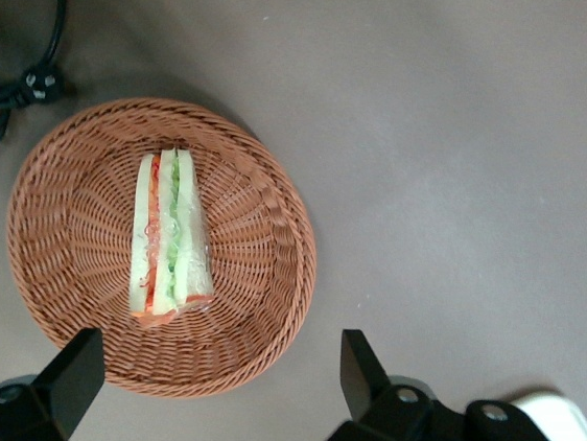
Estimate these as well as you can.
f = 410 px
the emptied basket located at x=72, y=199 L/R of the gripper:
Left
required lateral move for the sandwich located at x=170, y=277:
Left
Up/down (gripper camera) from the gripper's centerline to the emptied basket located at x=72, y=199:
Up
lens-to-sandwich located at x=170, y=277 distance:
31 centimeters
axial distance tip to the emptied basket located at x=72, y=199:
25 centimeters
